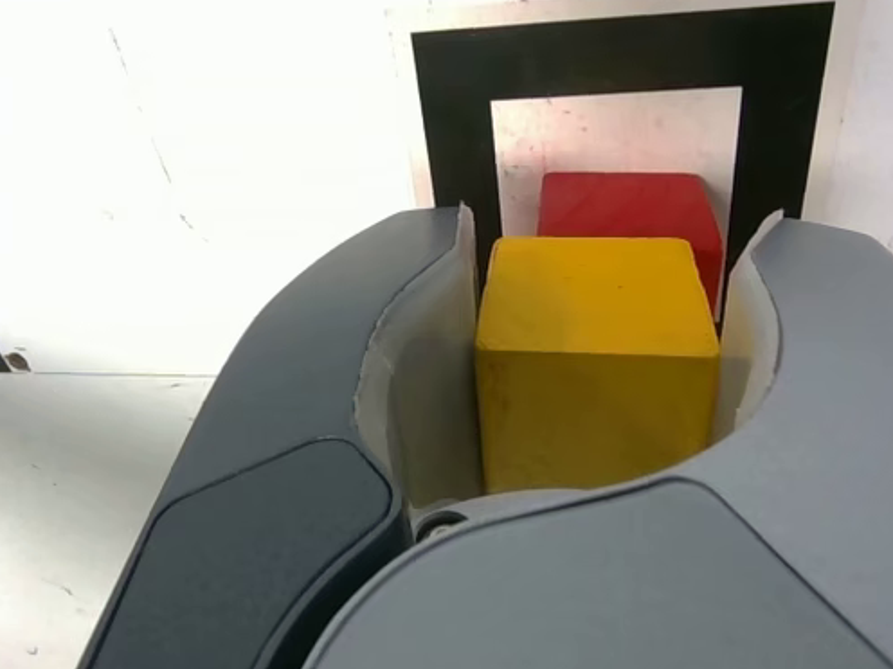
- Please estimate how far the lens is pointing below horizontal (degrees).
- about 52°
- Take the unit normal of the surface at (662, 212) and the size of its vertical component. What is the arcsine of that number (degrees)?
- about 2°
